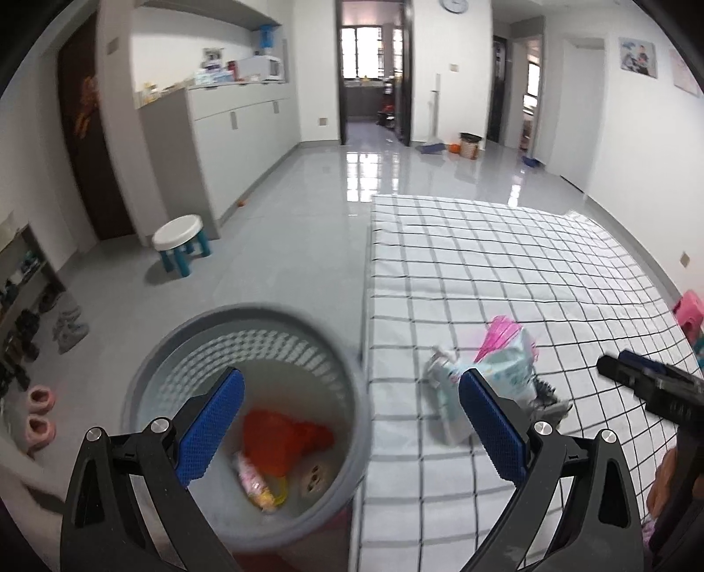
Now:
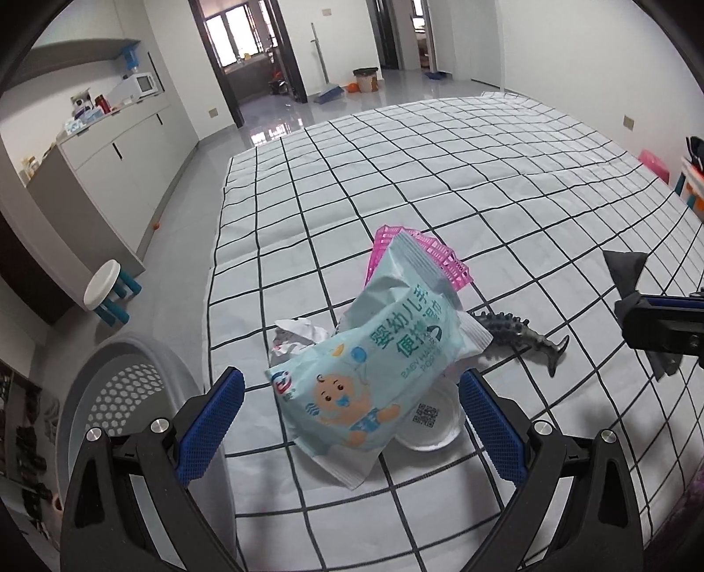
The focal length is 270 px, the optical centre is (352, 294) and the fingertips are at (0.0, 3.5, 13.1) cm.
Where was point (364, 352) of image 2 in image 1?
[499, 376]
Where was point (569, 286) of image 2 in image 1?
[581, 381]
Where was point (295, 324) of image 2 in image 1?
[449, 352]
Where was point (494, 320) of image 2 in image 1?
[538, 383]
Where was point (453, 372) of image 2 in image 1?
[522, 402]
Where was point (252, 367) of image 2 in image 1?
[404, 368]
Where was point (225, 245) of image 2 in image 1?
[381, 276]
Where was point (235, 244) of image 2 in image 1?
[390, 279]
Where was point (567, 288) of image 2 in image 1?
[580, 381]
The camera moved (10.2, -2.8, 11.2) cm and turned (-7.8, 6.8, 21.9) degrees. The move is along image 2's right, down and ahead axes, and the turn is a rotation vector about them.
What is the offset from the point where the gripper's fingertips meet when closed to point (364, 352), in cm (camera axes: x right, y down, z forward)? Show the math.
In image 1: (499, 376)
Lens distortion: too large to triangulate
Depth: about 10.4 cm
Right of the camera = (x - centre x) * depth / focal length = (364 - 352) * 10.4 / 270 = 0.5 cm
Down from the camera = (y - centre y) * depth / focal length = (352 - 294) * 10.4 / 270 = 2.2 cm
Offset = (right, down, depth) - fingertips = (0.5, 2.2, 10.4) - (0.0, 3.5, 13.1) = (0.5, -1.3, -2.7) cm
If I closed now, would that point be between the fingertips? no
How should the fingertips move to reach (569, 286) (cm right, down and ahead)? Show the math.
In image 1: (581, 381)
Lens distortion: too large to triangulate
Depth: about 15.0 cm
Right of the camera: about 15.9 cm
Down from the camera: about -0.6 cm
Offset = (right, down, depth) - fingertips = (15.9, -0.6, 15.0) - (0.0, 3.5, 13.1) = (15.9, -4.1, 1.9) cm
If I closed now, would that point be between the fingertips? no
